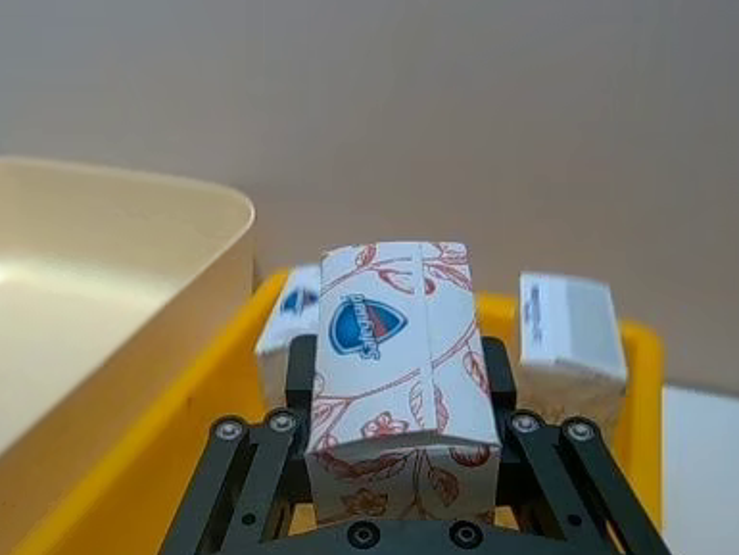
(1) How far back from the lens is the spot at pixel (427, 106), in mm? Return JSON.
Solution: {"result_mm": 385}
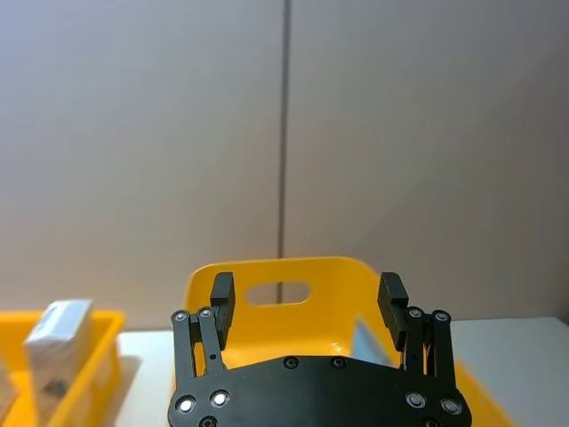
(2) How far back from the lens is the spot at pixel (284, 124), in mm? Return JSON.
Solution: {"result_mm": 402}
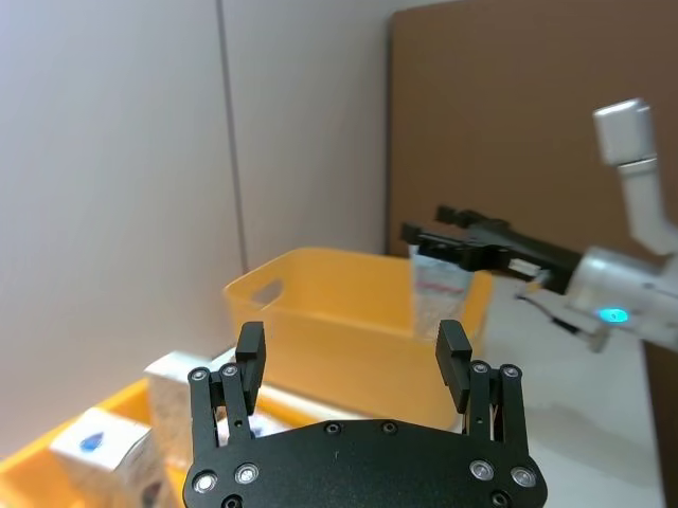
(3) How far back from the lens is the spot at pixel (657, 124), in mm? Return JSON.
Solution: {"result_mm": 633}
